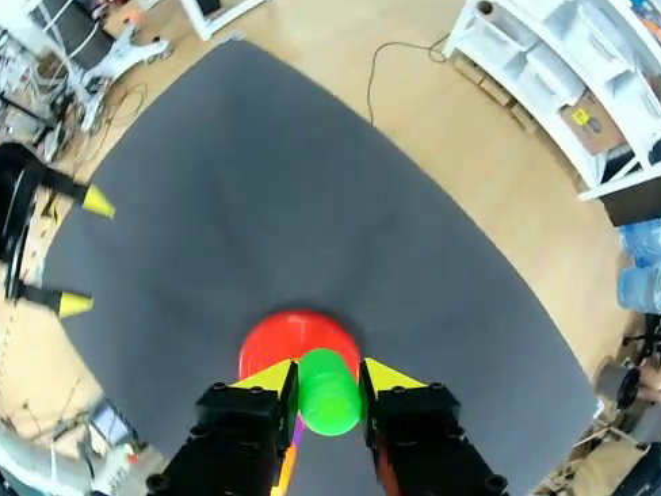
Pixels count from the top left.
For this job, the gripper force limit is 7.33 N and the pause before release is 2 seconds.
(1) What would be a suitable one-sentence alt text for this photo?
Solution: A gripper with yellow tips holds a green object above a dark table in a cluttered workshop.
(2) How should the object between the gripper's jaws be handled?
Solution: Grip it gently from both sides and keep it steady
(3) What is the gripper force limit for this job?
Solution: 7.33 N
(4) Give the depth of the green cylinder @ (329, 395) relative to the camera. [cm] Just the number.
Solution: 9.5
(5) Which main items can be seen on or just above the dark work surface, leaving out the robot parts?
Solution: A green cylinder, a red round object, and an orange and purple item
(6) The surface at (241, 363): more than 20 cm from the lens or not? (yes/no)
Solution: Yes.
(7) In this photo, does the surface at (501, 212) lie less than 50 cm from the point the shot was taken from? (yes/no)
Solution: No.
